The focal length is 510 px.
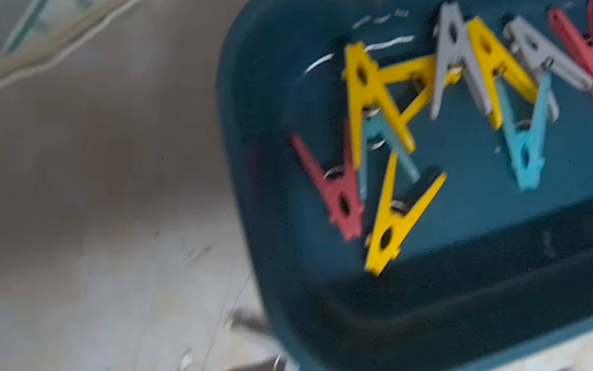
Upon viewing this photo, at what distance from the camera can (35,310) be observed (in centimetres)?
27.5

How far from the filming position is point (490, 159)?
0.834 ft

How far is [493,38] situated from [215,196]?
160mm

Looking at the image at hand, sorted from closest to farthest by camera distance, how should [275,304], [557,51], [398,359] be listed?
[275,304] < [398,359] < [557,51]

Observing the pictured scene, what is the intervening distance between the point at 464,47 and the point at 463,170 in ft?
0.198

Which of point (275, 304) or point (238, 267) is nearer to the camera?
point (275, 304)

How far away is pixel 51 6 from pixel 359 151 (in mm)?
126

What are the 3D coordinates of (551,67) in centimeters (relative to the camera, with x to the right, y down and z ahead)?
(14.0, -6.1, 25.2)

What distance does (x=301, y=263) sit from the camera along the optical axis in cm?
25.3

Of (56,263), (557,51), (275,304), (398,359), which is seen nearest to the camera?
(275,304)

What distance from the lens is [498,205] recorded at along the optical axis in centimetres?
25.2

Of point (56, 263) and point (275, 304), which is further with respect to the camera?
point (56, 263)

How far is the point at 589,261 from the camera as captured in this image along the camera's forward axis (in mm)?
243

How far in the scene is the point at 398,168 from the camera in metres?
0.257

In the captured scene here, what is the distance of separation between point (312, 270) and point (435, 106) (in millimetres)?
94

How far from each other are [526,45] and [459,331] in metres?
0.144

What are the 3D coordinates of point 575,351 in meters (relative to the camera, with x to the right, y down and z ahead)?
(0.144, 0.083, 0.244)

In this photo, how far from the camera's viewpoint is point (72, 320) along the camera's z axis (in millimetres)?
273

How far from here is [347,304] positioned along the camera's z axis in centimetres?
25.3

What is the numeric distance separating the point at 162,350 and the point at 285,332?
0.302 feet

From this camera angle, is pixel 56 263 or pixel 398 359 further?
pixel 56 263

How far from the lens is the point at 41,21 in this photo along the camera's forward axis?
18.5cm

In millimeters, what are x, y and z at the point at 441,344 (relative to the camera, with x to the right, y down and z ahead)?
(65, 66, 224)
